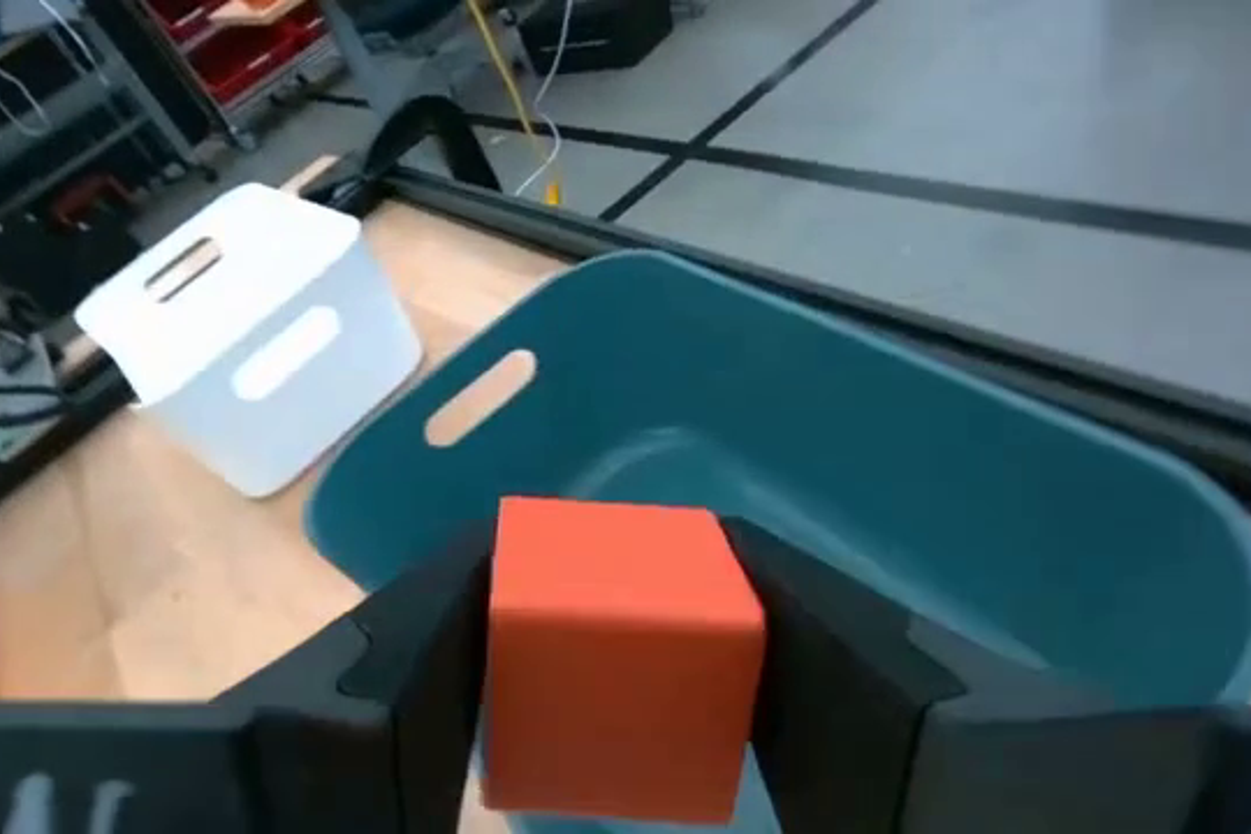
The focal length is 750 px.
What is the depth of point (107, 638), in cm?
35.6
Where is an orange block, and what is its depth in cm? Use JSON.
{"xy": [626, 615], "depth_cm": 7.8}
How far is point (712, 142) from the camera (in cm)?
207.3
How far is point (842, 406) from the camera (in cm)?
20.2
